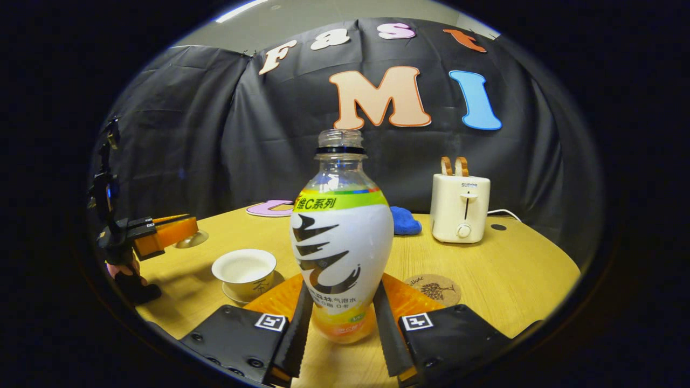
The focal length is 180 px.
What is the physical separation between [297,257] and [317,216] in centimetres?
3.6

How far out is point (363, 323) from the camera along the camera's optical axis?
109 mm

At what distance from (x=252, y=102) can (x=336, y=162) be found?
50.75 inches

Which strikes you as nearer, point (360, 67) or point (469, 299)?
point (469, 299)

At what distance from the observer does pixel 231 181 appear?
1.07 meters

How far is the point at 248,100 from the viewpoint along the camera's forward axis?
0.92 m

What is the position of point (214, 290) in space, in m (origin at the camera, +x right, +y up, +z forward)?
(-0.247, -0.197, 0.210)

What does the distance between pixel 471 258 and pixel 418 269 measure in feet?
0.49

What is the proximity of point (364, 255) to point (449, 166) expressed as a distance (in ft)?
1.75

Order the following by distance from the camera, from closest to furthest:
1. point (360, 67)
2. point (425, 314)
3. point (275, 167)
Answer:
point (425, 314)
point (360, 67)
point (275, 167)

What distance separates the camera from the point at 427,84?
1.980 ft

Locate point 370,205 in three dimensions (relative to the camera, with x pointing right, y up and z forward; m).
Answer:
(0.013, -0.004, 0.091)

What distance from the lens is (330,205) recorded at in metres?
0.09

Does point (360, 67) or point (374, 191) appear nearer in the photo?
point (374, 191)

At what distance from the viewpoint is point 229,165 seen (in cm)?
103.9

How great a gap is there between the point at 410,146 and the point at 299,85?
76.3 centimetres

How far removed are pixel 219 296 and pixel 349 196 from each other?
1.055ft

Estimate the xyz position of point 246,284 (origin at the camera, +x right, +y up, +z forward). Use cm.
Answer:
(-12.9, -12.7, 17.2)

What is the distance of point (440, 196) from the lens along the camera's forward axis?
420 millimetres

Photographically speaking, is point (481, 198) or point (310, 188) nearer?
point (310, 188)

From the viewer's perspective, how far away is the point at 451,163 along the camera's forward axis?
66.3 cm

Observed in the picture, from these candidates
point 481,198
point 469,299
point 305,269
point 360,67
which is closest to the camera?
point 305,269

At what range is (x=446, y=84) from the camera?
57.0 centimetres
